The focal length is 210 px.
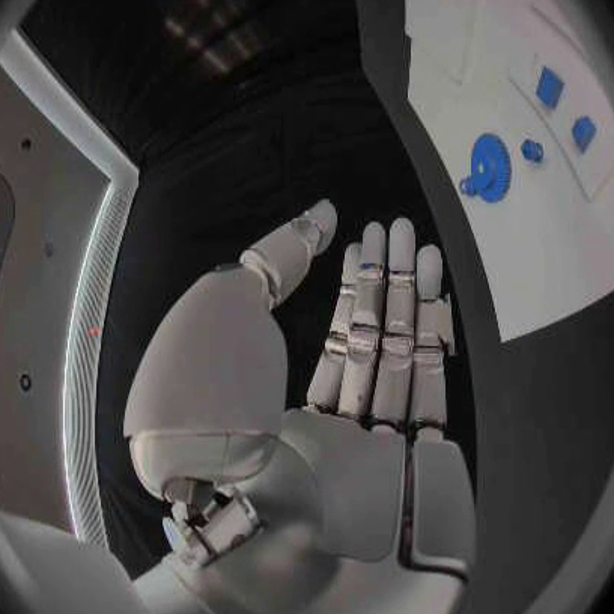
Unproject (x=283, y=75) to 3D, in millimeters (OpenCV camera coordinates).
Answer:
(-114, -997, 827)

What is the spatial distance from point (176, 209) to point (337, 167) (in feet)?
2.775

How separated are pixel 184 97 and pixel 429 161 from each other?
1.369m

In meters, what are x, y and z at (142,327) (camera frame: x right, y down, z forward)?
(-0.824, 0.092, 0.828)

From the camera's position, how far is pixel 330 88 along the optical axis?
0.750m

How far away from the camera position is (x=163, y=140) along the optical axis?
1057 millimetres

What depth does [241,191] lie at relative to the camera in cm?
76.6

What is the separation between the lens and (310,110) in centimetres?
74.8

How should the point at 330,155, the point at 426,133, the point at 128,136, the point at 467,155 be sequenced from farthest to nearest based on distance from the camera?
1. the point at 128,136
2. the point at 330,155
3. the point at 426,133
4. the point at 467,155

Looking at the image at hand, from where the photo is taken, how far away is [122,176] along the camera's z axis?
1.116 m

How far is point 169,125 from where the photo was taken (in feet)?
3.202

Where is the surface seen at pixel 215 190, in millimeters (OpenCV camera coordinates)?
(-417, -428, 825)

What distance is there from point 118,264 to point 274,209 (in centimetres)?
127.5

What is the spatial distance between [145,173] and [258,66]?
3.797 ft

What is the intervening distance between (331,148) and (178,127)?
1.120m

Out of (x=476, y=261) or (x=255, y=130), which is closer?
(x=476, y=261)

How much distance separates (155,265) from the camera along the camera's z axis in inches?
34.53

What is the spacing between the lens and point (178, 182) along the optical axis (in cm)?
96.4

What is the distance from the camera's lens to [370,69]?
0.421 metres

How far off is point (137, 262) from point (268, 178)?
905 mm

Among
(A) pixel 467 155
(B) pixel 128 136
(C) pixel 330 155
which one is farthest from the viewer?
(B) pixel 128 136

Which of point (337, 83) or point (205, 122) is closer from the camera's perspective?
point (337, 83)

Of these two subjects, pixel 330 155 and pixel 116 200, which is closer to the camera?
pixel 330 155
